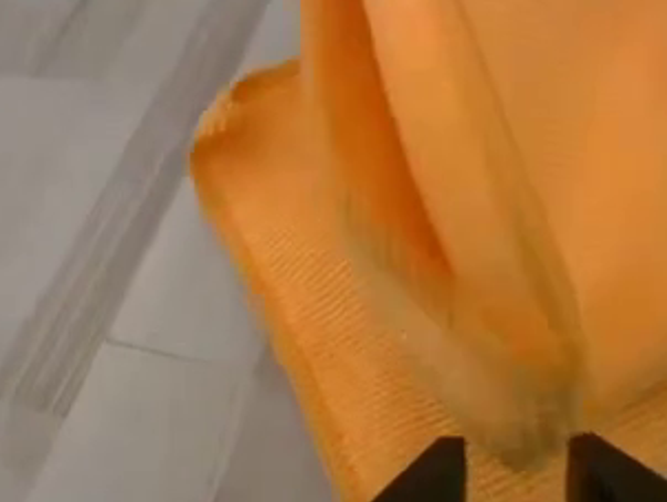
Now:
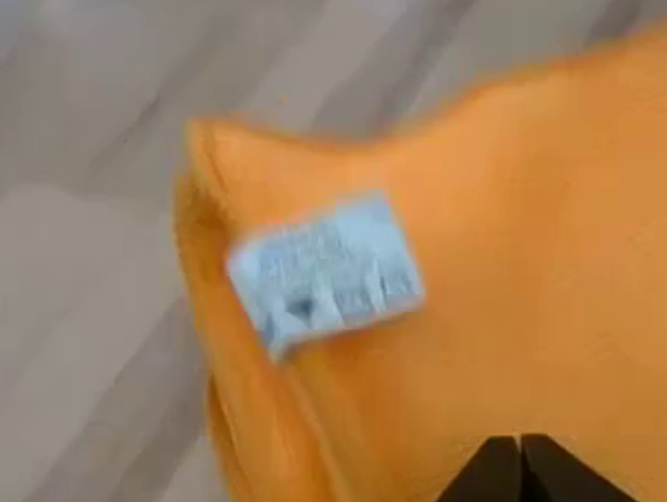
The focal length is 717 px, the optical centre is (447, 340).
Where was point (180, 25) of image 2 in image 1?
out of view
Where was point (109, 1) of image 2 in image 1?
out of view
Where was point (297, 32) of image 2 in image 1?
out of view
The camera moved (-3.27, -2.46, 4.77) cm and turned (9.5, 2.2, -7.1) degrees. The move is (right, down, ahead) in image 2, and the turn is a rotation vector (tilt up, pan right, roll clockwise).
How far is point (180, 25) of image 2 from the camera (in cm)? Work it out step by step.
Same point in image 1: out of view, so can't triangulate
Depth by eye ≈ 22.7 cm
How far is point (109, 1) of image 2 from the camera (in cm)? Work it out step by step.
Same point in image 1: out of view, so can't triangulate
Depth by eye ≈ 24.1 cm
